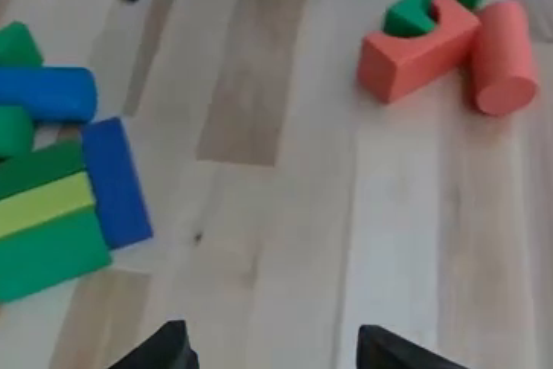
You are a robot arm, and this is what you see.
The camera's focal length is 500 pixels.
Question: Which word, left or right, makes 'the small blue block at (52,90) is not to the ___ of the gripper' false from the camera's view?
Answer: left

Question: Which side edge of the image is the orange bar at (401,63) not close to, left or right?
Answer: left

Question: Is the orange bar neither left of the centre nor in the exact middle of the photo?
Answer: yes

